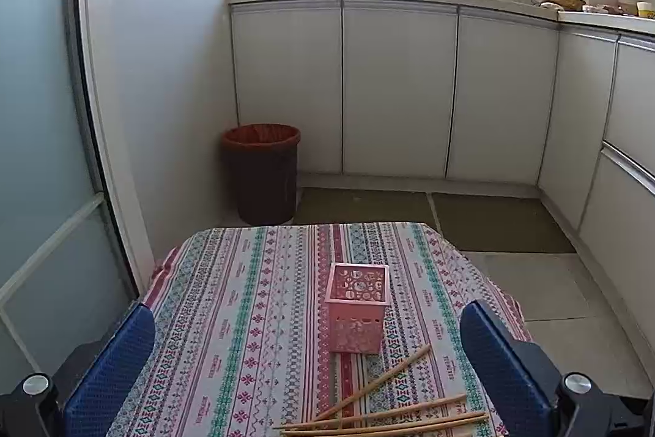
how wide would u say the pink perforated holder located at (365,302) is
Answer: The estimated width of the pink perforated holder located at (365,302) is 6.9 cm.
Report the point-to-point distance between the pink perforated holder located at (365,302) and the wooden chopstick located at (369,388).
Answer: Taking depth into account, the pink perforated holder located at (365,302) and the wooden chopstick located at (369,388) are 11.1 cm apart.
